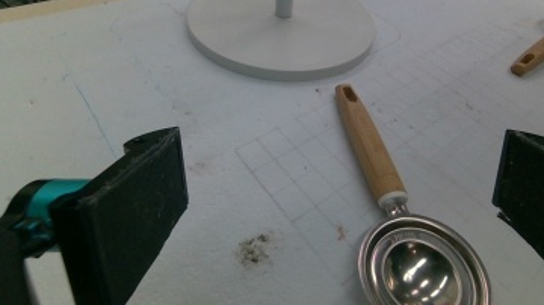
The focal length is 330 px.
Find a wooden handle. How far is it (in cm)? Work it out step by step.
Pixel: (372, 154)
Edges: (354, 148), (379, 138)
Size in the image = sqrt((379 - 354)**2 + (148 - 138)**2) = 27 px
Physical size ~ 2.0 cm
Depth = focal length * physical size / size in the image = 330 * 2.0 / 27 = 24.4 cm
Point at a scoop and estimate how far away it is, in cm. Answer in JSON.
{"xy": [420, 268], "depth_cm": 19.0}
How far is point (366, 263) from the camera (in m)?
0.186
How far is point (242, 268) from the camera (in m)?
0.189
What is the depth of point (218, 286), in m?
0.180
